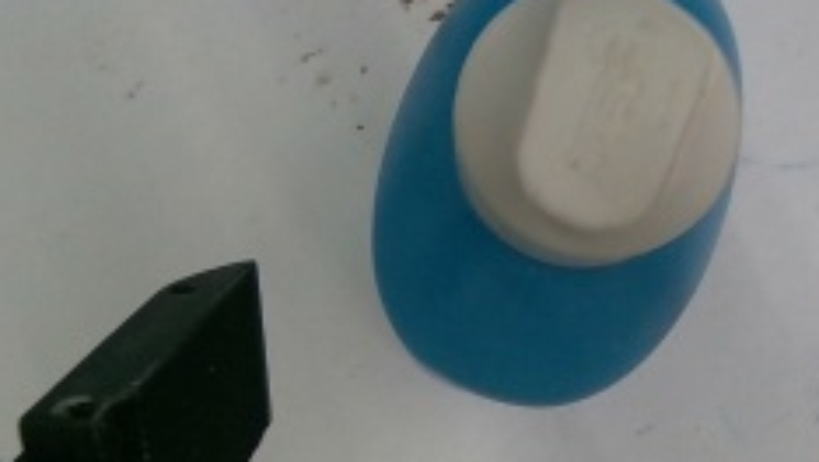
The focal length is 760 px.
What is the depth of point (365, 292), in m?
0.269
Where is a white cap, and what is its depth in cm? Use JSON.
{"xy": [596, 96], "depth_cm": 7.8}
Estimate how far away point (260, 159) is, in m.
0.273
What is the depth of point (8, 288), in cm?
26.3
